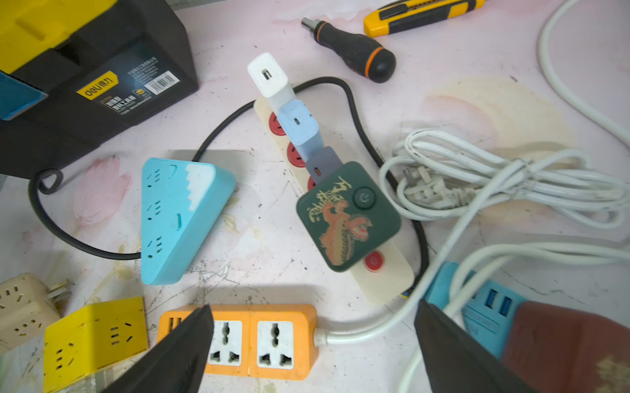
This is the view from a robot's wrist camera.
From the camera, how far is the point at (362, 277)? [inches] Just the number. 8
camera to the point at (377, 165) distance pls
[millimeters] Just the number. 245
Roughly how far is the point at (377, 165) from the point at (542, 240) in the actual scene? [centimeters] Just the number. 15
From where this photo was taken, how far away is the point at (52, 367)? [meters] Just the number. 0.21
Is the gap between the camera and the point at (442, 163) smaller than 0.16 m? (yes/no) no
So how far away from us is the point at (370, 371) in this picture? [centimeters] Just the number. 20
